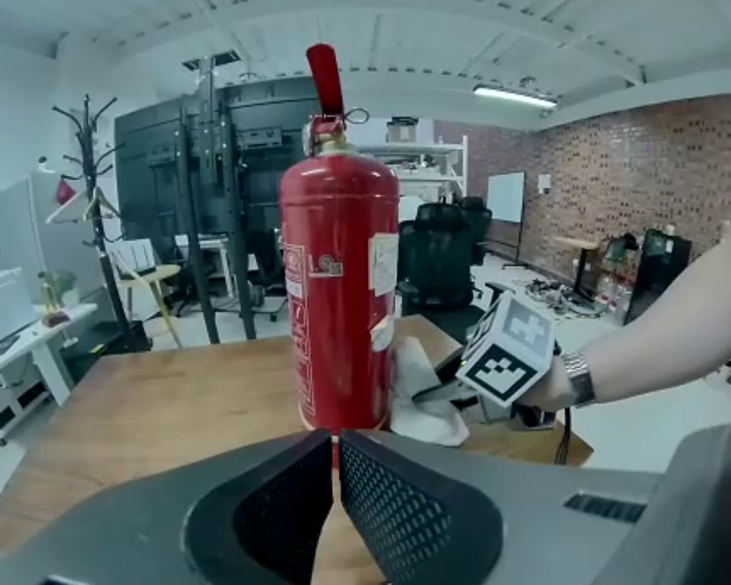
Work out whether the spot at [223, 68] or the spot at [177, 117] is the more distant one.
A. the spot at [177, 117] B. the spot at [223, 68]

B. the spot at [223, 68]

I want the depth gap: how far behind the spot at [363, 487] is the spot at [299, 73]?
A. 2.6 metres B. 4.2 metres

A. 2.6 metres

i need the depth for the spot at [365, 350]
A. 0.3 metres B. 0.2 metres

A. 0.3 metres

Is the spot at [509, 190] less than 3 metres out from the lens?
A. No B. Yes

A. No

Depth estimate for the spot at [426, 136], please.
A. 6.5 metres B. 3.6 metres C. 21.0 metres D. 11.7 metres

B. 3.6 metres

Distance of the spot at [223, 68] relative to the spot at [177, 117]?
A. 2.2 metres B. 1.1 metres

A. 2.2 metres

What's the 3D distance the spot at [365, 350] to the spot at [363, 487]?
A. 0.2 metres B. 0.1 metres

A. 0.2 metres

